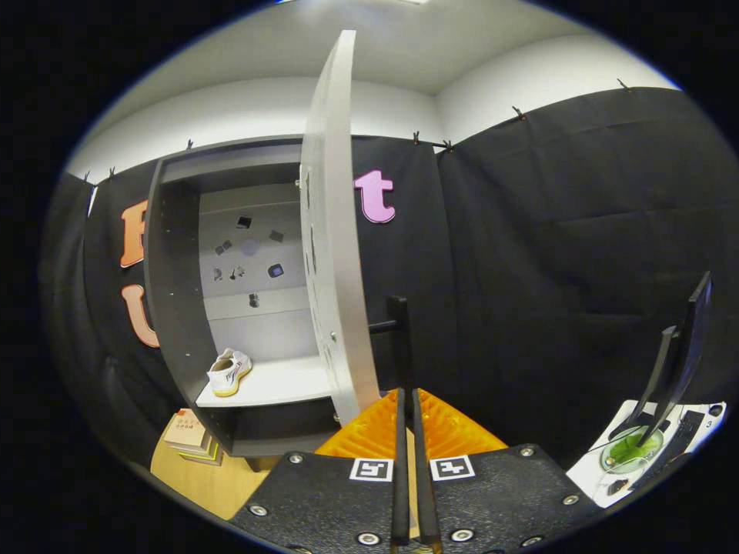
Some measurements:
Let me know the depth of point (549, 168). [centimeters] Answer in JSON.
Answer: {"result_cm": 66.9}
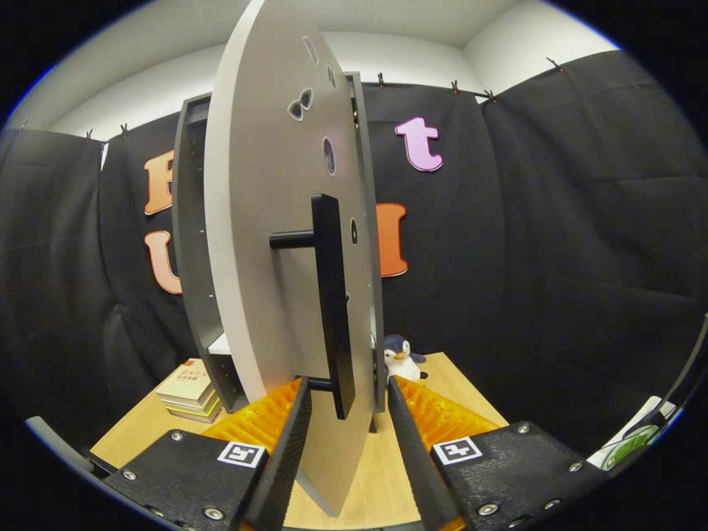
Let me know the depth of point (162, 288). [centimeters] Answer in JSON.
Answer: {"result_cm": 89.4}
